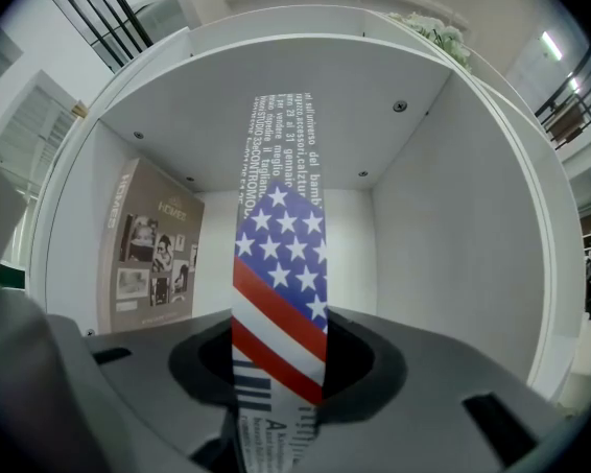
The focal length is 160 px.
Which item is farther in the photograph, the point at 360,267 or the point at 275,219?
the point at 360,267

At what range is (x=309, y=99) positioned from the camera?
85 millimetres

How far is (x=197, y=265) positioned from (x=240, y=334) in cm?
27.2

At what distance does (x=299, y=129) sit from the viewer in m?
0.08

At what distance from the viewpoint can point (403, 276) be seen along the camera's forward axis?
18.0cm

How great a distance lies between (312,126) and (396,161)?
0.568 feet

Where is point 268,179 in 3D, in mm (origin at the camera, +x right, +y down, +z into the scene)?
(-13, -27, 72)

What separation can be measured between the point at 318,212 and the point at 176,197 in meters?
0.26

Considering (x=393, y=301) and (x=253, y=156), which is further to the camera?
(x=393, y=301)

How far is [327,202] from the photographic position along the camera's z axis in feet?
0.93

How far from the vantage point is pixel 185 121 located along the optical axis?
0.425 ft

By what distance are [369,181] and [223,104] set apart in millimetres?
243

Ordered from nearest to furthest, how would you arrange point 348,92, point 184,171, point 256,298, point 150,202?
point 256,298
point 348,92
point 150,202
point 184,171

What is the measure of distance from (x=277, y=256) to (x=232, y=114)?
162mm

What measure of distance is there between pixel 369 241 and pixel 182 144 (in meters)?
0.33

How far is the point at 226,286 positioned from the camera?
0.859 ft

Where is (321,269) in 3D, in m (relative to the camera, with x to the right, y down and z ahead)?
(0.010, 0.014, 0.064)

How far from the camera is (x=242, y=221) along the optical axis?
68 mm

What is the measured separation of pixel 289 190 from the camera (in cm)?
7.0

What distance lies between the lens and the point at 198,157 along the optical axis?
7.66 inches

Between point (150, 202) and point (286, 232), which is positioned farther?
point (150, 202)

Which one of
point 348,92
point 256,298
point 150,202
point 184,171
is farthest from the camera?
point 184,171

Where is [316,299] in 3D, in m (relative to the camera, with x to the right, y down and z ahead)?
(0.009, 0.025, 0.061)
